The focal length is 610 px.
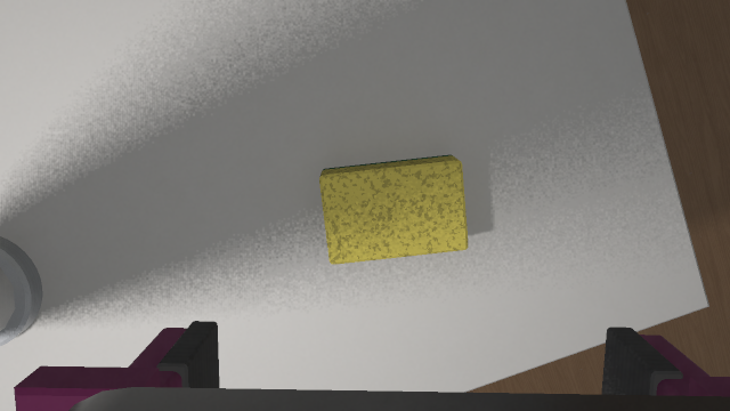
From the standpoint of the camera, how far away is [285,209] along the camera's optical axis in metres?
0.471

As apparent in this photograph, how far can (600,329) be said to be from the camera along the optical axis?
1.626ft

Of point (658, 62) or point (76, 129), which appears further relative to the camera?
point (658, 62)

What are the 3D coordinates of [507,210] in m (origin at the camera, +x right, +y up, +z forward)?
(0.111, -0.004, 0.475)

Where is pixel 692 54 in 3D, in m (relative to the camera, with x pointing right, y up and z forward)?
(0.607, 0.280, 1.128)

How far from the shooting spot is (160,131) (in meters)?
0.457

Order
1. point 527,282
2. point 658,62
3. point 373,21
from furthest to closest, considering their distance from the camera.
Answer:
point 658,62 > point 527,282 > point 373,21

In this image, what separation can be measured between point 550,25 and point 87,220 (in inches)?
14.92

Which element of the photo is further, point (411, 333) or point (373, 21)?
point (411, 333)

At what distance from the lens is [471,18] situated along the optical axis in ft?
1.463

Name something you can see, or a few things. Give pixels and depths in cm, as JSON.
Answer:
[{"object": "sponge", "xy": [394, 209], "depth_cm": 43.5}]

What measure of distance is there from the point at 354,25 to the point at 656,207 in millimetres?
272

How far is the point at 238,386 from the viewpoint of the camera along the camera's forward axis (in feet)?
1.636

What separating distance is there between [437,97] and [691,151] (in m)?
0.909

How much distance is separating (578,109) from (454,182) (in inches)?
4.59

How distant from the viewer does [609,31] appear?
17.70 inches

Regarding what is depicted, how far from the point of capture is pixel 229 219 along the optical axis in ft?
1.546

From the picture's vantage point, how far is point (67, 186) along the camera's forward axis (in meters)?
0.463
